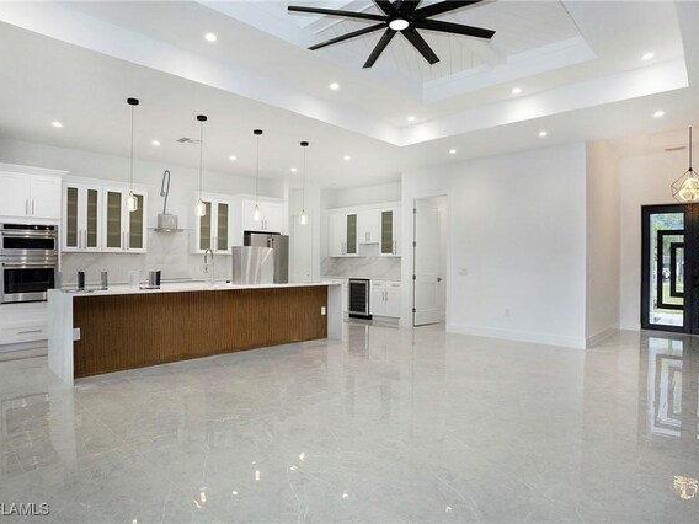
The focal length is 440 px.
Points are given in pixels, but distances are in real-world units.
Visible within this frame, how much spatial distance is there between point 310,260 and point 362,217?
1642 millimetres

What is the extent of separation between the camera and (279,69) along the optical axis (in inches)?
187

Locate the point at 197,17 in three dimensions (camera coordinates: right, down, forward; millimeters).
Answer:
(-1263, -2034, 3717)

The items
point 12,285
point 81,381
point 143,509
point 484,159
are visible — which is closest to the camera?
point 143,509

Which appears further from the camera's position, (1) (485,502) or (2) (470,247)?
(2) (470,247)

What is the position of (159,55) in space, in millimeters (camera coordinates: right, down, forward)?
(-1746, -1896, 4114)

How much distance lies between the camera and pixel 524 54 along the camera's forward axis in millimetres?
4841

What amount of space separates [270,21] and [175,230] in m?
4.87

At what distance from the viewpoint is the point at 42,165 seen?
22.6 ft

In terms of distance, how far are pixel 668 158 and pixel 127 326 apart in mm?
8910

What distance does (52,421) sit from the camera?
11.1 ft

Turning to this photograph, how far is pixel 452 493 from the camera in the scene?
7.64ft

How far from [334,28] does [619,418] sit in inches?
166

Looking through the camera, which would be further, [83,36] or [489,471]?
[83,36]

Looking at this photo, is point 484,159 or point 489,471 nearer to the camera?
point 489,471

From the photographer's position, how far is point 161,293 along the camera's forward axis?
16.5ft

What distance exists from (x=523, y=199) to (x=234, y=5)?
502 centimetres

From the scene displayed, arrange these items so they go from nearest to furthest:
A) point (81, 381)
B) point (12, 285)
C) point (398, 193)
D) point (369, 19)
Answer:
point (369, 19) < point (81, 381) < point (12, 285) < point (398, 193)

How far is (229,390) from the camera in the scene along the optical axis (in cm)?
417

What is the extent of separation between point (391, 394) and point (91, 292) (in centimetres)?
315

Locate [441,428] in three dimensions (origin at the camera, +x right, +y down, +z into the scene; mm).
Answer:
(671, 1218, 3226)

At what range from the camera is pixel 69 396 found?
3994mm

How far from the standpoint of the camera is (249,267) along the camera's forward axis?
594 cm
